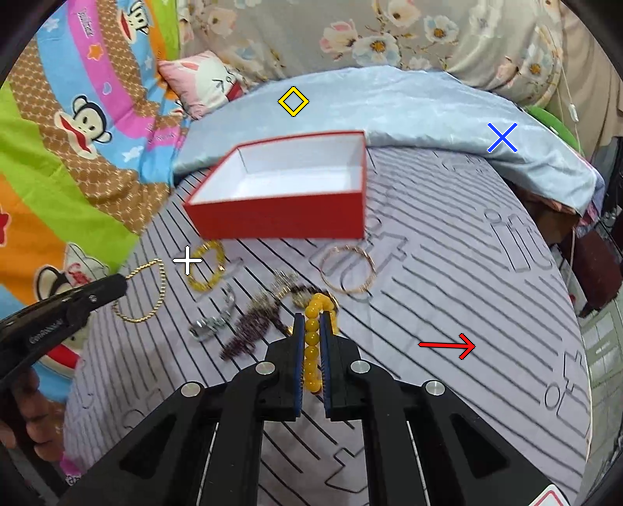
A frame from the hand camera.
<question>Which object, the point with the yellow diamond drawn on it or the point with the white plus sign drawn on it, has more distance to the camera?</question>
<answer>point with the yellow diamond drawn on it</answer>
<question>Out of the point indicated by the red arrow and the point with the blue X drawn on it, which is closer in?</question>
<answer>point indicated by the red arrow</answer>
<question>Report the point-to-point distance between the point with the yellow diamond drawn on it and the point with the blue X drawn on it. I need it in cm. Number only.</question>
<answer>60.9</answer>
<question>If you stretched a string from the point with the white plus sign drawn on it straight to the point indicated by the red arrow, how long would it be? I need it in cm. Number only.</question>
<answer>35.0</answer>
